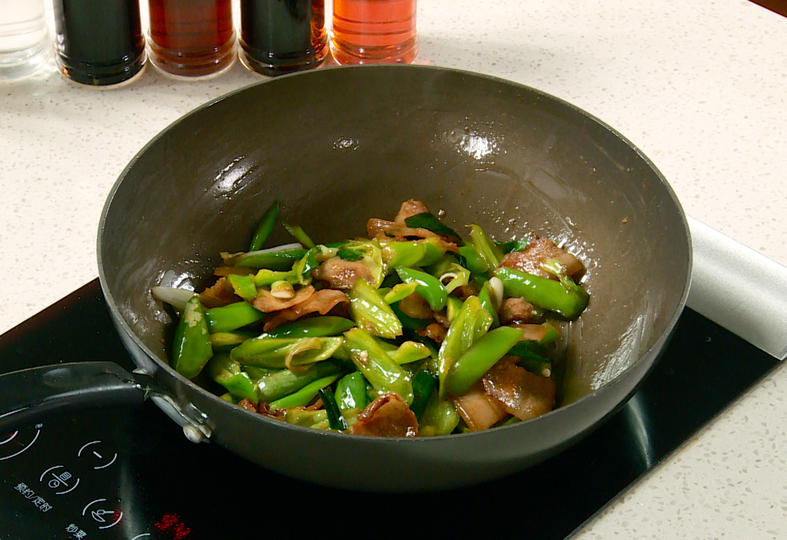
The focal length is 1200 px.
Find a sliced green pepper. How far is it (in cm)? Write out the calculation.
Location: (285, 351)
Endpoints: (230, 354), (341, 345)
Apparent size = sqrt((341 - 230)^2 + (354 - 345)^2) = 111 px
Physical size ≈ 6.1 cm
Depth = focal length * physical size / apparent size = 1200 * 6.1 / 111 = 65.9 cm
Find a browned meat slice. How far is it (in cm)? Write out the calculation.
Location: (308, 307)
Endpoints: (262, 326), (344, 293)
Apparent size = sqrt((344 - 262)^2 + (326 - 293)^2) = 88 px
Physical size ≈ 5.0 cm
Depth = focal length * physical size / apparent size = 1200 * 5.0 / 88 = 68.2 cm
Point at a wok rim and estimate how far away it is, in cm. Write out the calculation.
Location: (455, 437)
Endpoints: (101, 238), (686, 281)
Apparent size = sqrt((686 - 101)^2 + (281 - 238)^2) = 587 px
Physical size ≈ 28.1 cm
Depth = focal length * physical size / apparent size = 1200 * 28.1 / 587 = 57.4 cm
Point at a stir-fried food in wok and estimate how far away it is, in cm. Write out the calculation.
Location: (382, 326)
Endpoints: (174, 335), (584, 307)
Apparent size = sqrt((584 - 174)^2 + (335 - 307)^2) = 411 px
Physical size ≈ 23.2 cm
Depth = focal length * physical size / apparent size = 1200 * 23.2 / 411 = 67.7 cm
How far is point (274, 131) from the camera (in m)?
0.744
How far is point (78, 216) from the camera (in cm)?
77.8
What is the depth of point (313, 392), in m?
0.648
